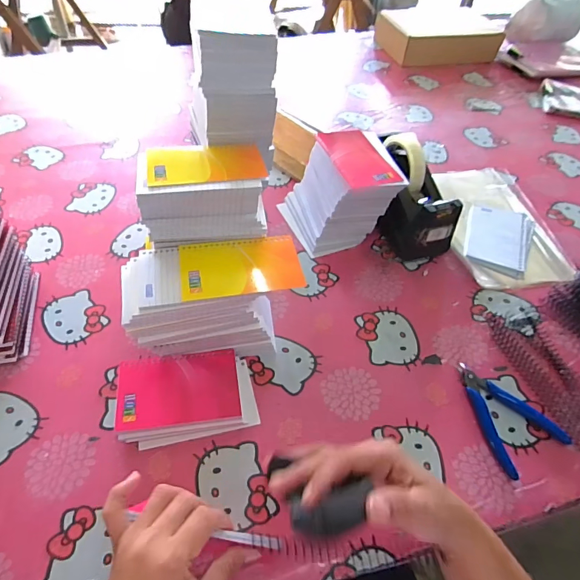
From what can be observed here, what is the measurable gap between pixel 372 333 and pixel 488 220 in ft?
1.02

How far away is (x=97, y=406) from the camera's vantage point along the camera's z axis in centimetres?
42.2

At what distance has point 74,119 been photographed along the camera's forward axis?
0.79m

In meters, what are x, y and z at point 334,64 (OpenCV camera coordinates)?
(0.115, -0.624, 1.084)

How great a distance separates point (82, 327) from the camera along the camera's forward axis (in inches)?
18.90

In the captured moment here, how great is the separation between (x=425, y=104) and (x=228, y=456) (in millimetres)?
891

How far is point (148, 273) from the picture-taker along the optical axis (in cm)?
40.7

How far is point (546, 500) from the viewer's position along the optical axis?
0.42 metres

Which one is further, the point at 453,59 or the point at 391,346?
the point at 453,59

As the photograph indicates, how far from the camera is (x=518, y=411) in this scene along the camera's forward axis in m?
0.47

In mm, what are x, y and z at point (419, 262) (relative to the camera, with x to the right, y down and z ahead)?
(189, -42, 605)

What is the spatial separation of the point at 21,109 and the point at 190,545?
3.096 ft

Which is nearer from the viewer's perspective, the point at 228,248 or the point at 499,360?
the point at 228,248

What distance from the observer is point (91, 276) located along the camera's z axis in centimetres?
53.2

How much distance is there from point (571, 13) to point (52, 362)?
1.48 meters

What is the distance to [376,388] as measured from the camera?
474 mm

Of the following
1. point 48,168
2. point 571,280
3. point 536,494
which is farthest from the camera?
point 48,168

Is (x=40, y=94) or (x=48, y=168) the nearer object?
(x=48, y=168)

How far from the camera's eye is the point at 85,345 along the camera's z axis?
0.47 m

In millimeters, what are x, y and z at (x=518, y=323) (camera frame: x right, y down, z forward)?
(295, 44, 546)

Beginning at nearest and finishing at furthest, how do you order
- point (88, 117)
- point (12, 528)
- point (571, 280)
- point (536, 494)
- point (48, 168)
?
point (12, 528)
point (536, 494)
point (571, 280)
point (48, 168)
point (88, 117)

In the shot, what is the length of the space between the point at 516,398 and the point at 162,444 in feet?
1.32

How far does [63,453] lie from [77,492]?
4.4cm
